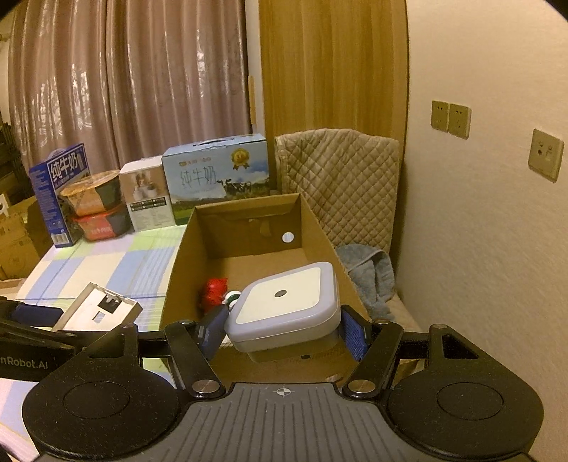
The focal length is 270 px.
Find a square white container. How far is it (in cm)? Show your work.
Location: (288, 313)
Opposite edges: (227, 333), (339, 301)
Apparent size = sqrt((339 - 227)^2 + (333 - 301)^2) = 116 px
True size: about 5.4 cm
Distance = focal length * true size / apparent size = 270 * 5.4 / 116 = 12.6 cm
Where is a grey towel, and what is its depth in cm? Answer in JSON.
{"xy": [367, 265], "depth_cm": 85.2}
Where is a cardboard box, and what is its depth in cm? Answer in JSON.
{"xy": [142, 178], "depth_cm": 61.2}
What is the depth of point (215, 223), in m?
0.51
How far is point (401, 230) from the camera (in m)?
0.98
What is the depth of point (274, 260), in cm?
54.8
